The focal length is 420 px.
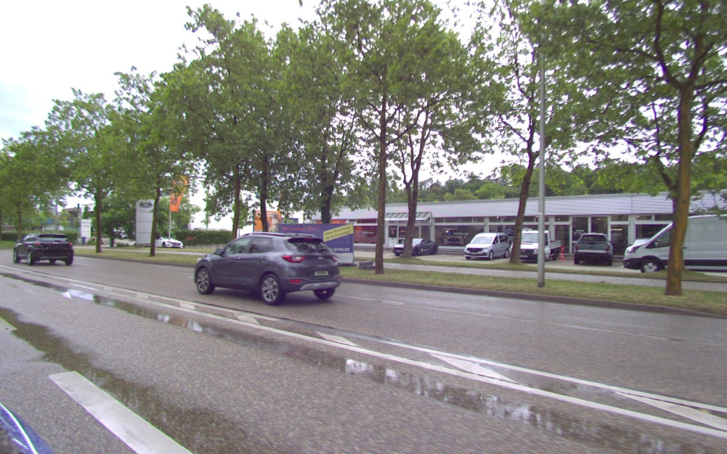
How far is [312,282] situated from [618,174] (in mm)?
17044

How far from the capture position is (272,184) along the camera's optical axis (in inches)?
1058

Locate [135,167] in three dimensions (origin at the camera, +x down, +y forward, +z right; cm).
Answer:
(-361, 2607, -1420)

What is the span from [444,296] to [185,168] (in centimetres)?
2364

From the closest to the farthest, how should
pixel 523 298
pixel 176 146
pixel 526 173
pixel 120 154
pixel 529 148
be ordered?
pixel 523 298, pixel 176 146, pixel 529 148, pixel 526 173, pixel 120 154

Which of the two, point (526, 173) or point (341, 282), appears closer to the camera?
point (341, 282)

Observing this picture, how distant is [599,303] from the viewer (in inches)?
392

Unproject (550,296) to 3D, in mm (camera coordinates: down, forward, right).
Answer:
(1684, 10636, 4676)

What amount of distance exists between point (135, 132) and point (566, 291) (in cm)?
2595

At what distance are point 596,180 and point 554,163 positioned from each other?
2.18 metres

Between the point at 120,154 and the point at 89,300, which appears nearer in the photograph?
the point at 89,300

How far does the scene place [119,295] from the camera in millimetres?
9998

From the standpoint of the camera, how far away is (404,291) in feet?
40.5

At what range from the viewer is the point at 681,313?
8.81 metres

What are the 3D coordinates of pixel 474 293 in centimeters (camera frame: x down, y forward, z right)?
(181, 1182, 310)

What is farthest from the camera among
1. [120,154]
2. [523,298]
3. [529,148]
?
[120,154]

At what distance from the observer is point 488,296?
11.3m

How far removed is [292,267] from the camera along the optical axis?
8.28 metres

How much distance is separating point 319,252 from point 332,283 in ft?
2.24

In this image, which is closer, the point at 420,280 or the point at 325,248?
the point at 325,248

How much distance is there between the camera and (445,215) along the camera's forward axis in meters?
36.6

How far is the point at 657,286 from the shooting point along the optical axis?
1222 cm

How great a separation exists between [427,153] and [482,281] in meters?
12.8
